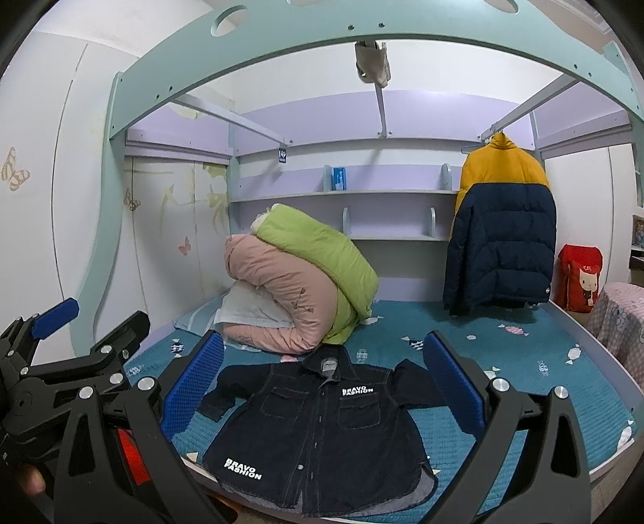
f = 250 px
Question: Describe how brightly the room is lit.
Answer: Brightly and fairly evenly lit

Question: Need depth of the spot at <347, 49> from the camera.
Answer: Approximately 109.4 cm.

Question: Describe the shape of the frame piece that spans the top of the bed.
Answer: It is a wide, curved arch.

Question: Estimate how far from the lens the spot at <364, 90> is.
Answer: Approximately 114.9 cm.

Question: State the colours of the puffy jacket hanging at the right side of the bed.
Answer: The jacket is yellow at the top and dark navy below.

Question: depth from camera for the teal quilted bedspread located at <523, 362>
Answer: Approximately 65.5 cm.

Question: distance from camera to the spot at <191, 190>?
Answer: Approximately 115.0 cm.

